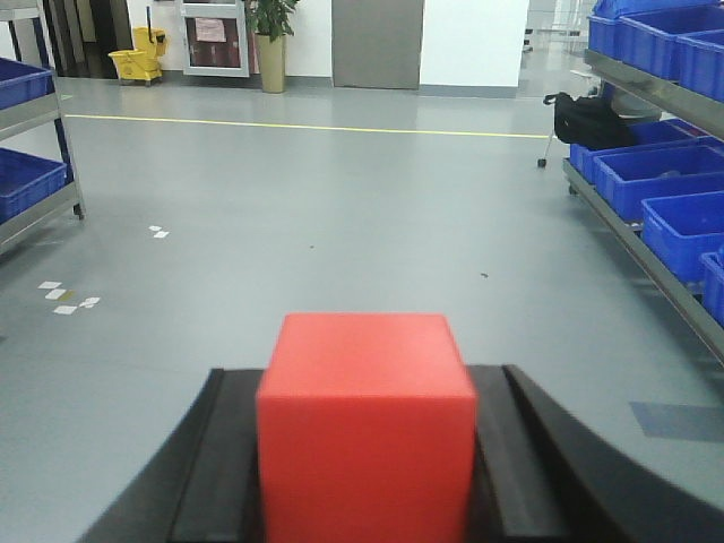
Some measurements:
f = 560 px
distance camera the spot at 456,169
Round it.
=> 3.2 meters
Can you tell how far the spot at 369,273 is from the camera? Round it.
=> 2.1 meters
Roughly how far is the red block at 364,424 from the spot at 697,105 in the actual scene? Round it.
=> 2.0 meters
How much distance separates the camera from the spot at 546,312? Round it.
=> 1.9 meters
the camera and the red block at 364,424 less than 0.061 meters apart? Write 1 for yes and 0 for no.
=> 0
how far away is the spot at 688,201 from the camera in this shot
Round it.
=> 1.9 meters
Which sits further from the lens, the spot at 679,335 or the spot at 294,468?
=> the spot at 679,335
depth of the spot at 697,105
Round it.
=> 1.7 meters
